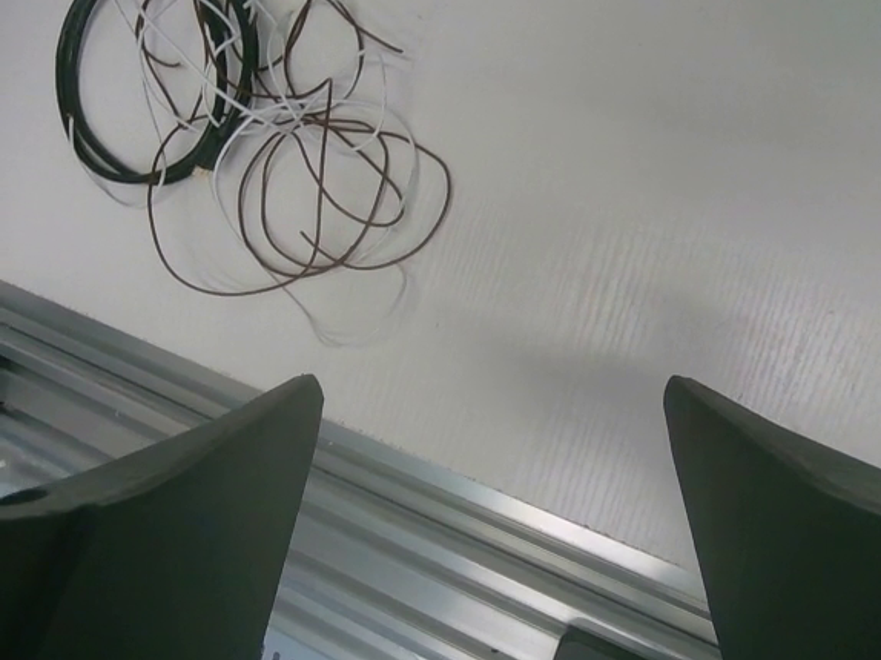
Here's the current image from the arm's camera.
Q1. Is nudging the black coil seen at column 146, row 79 to the left in the camera frame the way to close the gap between it and the gripper?
A1. no

Q2. For a vector drawn from the black coil seen at column 146, row 79 to the aluminium rail seen at column 399, row 516 in image coordinates, does its horizontal component point left or right?
A2. right

Q3. If detections are sorted by top-left-origin y in ascending order, which comes first, the aluminium rail seen at column 399, row 516 or the black coil seen at column 146, row 79?
A3. the black coil

